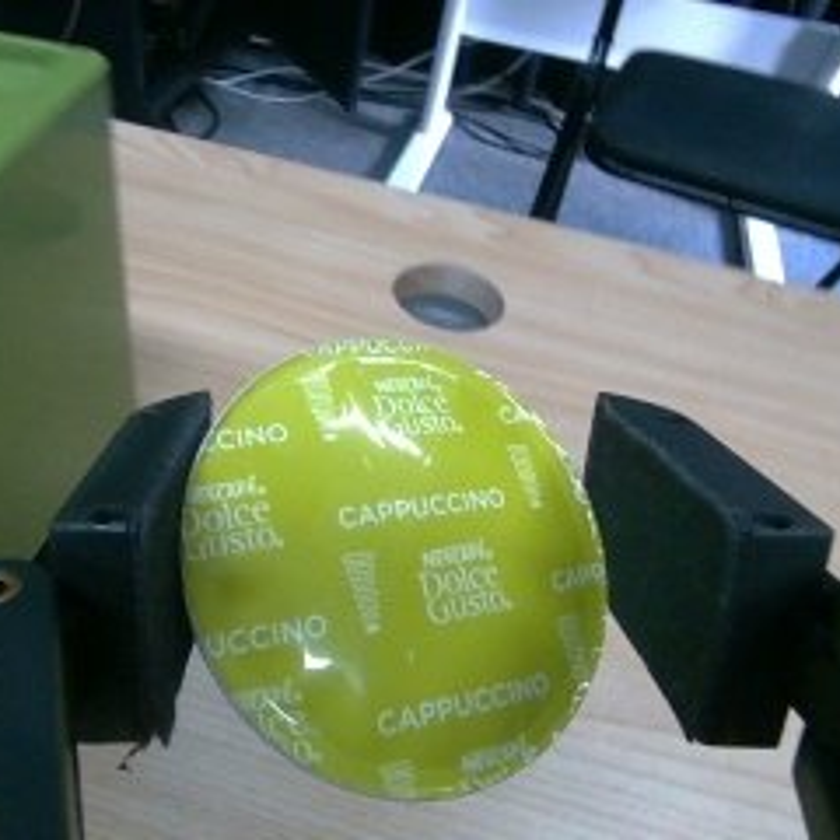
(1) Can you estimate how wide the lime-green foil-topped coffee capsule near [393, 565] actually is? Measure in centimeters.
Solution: around 4.6 centimeters
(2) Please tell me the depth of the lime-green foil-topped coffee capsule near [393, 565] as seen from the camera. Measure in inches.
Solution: around 3.0 inches
